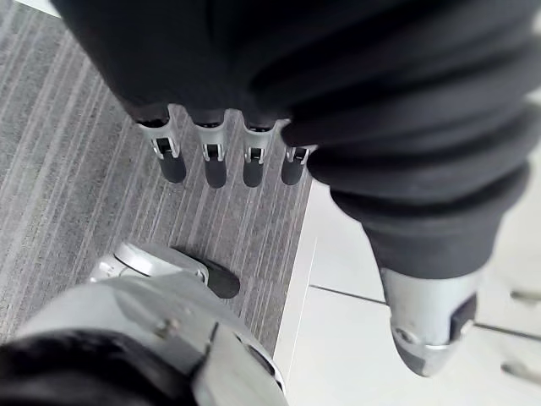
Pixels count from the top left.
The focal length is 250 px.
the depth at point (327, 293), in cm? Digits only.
53.9

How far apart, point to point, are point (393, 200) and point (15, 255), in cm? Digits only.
65.5

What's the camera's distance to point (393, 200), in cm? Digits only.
6.8

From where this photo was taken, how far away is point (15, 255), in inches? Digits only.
18.4

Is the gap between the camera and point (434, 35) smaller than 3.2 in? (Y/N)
Y

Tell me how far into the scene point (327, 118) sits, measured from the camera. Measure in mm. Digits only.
62

